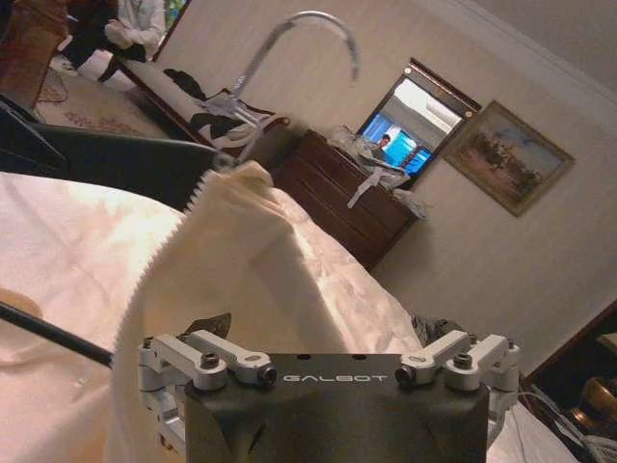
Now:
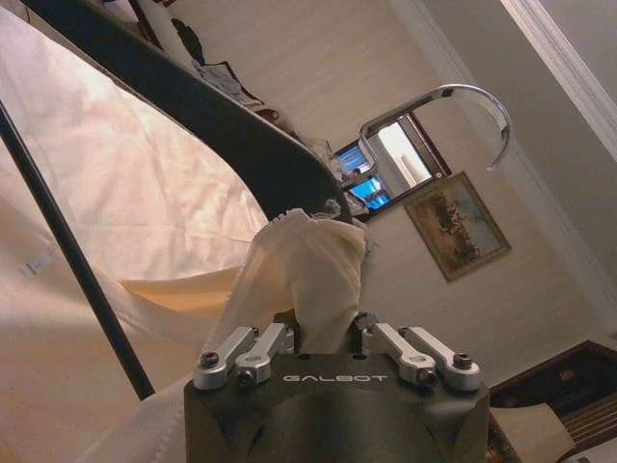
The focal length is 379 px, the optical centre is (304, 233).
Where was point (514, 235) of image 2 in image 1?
[573, 144]
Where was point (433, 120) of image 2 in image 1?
[443, 61]
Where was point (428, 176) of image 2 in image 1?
[458, 118]
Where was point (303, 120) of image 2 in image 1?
[314, 113]
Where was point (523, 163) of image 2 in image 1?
[557, 65]
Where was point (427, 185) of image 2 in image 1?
[460, 128]
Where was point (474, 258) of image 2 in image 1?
[537, 183]
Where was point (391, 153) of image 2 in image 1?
[415, 108]
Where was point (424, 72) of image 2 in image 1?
[416, 17]
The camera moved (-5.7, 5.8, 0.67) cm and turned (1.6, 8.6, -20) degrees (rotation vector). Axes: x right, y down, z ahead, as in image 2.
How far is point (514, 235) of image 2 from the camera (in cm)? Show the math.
Same point in image 1: (573, 144)
Lens distortion: small
Without the rotation = (573, 144) rotated by (-1.6, -8.6, 20) degrees = (506, 241)
Parallax in x = 506 − 514 = -8 px, too small to triangulate
Depth ≈ 335.2 cm
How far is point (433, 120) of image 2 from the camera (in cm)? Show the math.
Same point in image 1: (443, 61)
Lens distortion: small
Without the rotation = (443, 61) rotated by (-1.6, -8.6, 20) degrees = (426, 126)
Parallax in x = 426 − 433 = -7 px, too small to triangulate
Depth ≈ 352.6 cm
